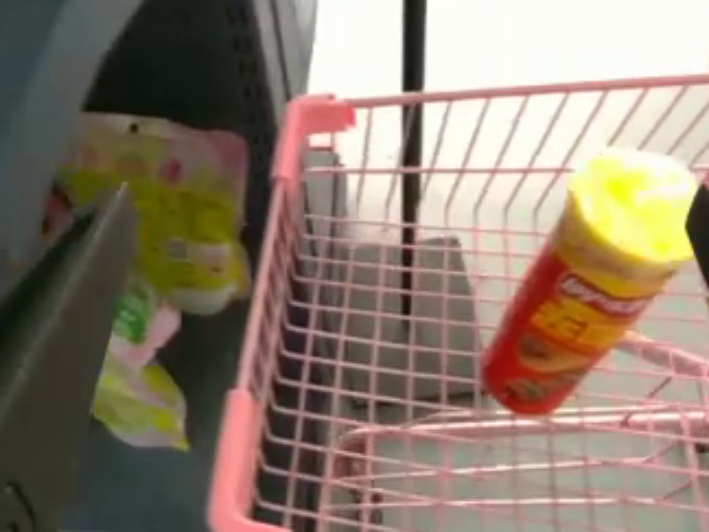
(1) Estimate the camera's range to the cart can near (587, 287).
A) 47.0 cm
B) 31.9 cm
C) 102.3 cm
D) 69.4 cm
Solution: B) 31.9 cm
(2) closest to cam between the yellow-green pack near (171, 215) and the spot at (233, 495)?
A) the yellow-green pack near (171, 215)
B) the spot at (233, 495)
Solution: B) the spot at (233, 495)
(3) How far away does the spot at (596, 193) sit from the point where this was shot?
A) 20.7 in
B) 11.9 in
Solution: B) 11.9 in
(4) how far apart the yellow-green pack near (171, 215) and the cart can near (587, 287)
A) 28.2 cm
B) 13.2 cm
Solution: A) 28.2 cm
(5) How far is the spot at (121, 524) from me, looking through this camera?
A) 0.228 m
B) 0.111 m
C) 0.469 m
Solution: C) 0.469 m
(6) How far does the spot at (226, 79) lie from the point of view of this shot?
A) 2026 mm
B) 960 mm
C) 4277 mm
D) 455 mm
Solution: D) 455 mm
